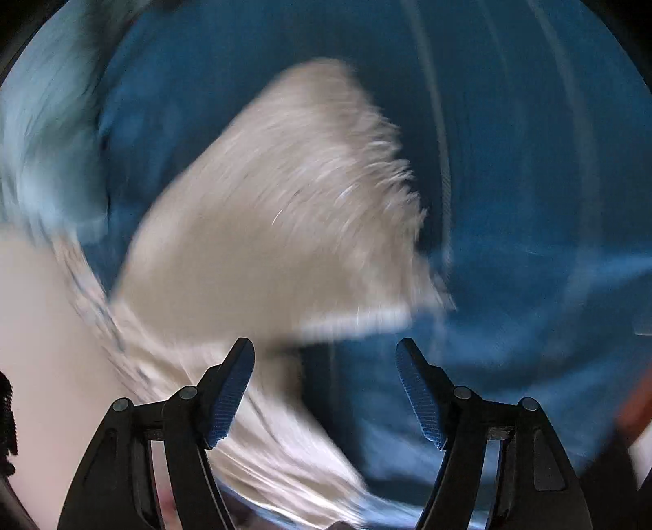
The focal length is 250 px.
[INFO] depth of the spot at (247, 369): 99 millimetres
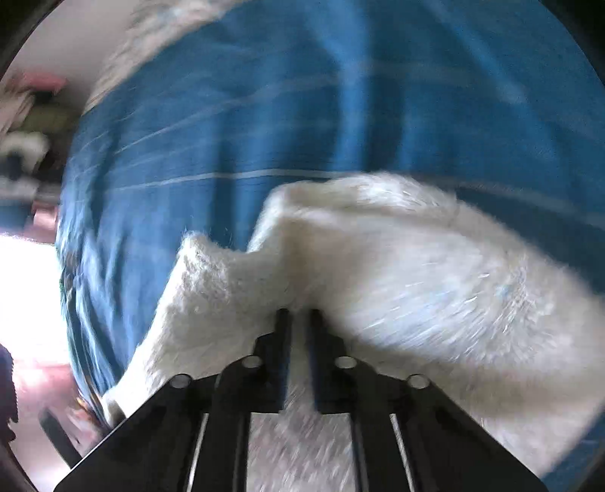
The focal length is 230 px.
[INFO] depth of the spot at (237, 370): 68 millimetres
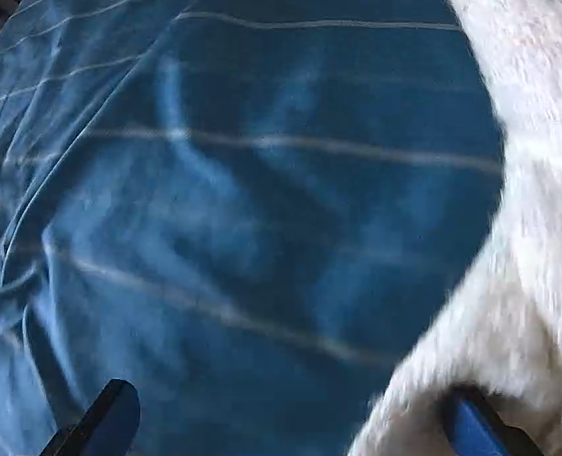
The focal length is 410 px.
[INFO] depth of the spot at (424, 449): 91 millimetres
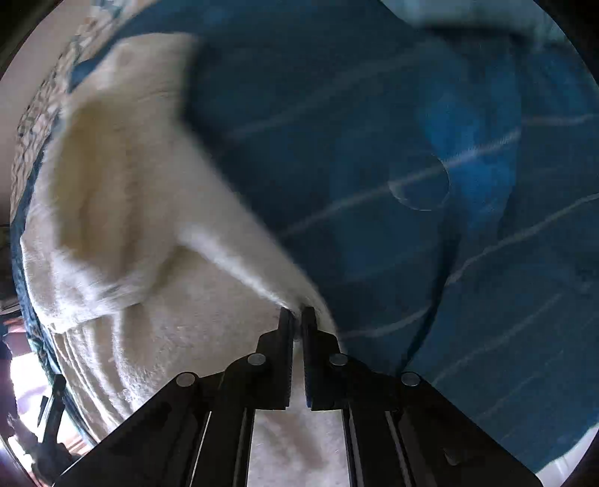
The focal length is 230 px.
[INFO] depth of the spot at (254, 374): 66 millimetres
